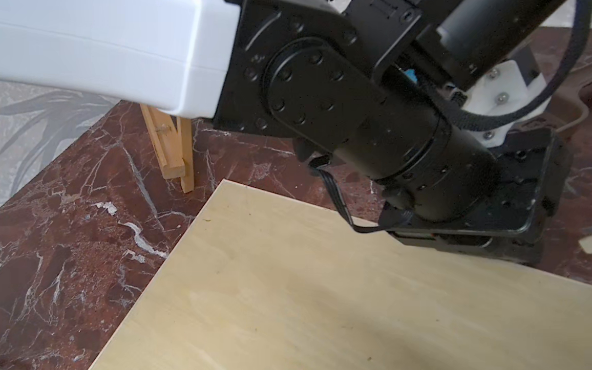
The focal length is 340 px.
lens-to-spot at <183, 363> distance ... 29 centimetres
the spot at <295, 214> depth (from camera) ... 38 centimetres
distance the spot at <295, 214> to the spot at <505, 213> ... 19 centimetres
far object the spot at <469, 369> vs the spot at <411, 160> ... the spot at <469, 369>
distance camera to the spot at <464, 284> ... 31 centimetres
